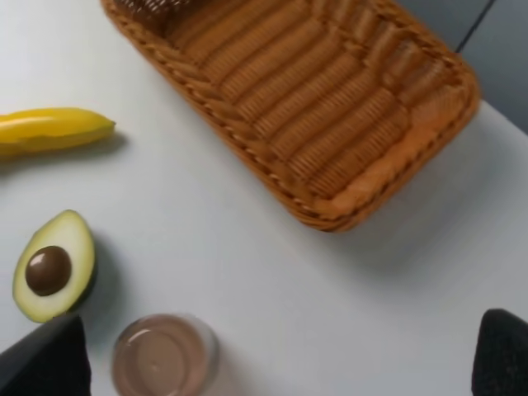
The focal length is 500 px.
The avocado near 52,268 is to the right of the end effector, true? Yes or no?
no
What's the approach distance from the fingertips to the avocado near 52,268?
~25 cm
